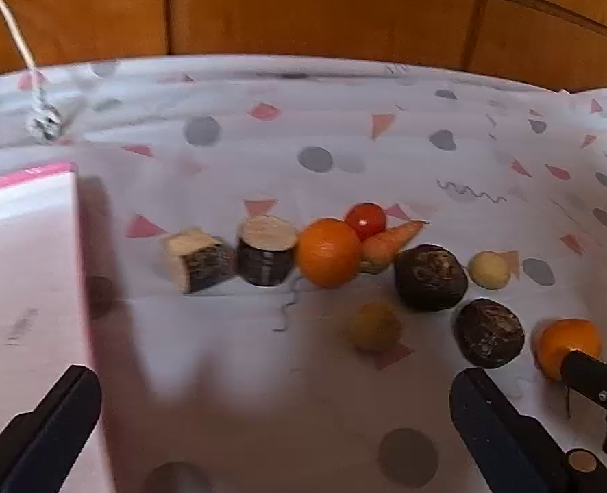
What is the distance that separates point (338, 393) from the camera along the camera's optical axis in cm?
19.4

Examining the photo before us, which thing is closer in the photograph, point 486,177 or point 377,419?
point 377,419

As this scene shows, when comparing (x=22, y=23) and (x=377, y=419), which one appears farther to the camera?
(x=22, y=23)

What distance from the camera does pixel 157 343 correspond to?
0.650ft

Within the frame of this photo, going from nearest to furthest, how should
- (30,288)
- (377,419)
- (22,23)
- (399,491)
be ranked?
1. (399,491)
2. (377,419)
3. (30,288)
4. (22,23)

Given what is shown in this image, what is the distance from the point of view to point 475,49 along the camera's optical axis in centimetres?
49.8

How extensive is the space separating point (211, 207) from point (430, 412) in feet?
0.627

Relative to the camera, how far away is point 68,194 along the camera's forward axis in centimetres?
25.8

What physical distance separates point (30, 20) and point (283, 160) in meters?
0.348

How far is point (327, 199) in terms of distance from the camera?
0.311 meters

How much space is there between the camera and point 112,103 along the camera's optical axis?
0.385m

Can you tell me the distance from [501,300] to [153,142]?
29.2 cm

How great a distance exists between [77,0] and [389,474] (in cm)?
51.0

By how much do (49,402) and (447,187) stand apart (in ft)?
1.104

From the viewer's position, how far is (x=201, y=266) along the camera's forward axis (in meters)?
0.213

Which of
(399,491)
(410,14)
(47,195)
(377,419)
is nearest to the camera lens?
(399,491)

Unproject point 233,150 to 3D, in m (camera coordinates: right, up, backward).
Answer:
(-0.058, 0.079, -0.339)

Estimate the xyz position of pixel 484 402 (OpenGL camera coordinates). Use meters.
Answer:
(0.043, -0.036, -0.088)

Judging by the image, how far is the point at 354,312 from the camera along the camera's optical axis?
23.4 centimetres

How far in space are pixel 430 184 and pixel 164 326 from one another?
0.247m

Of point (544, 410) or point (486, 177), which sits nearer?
point (544, 410)

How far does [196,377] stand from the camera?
0.189 metres

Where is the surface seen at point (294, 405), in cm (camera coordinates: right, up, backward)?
(-0.3, -7.4, -18.6)
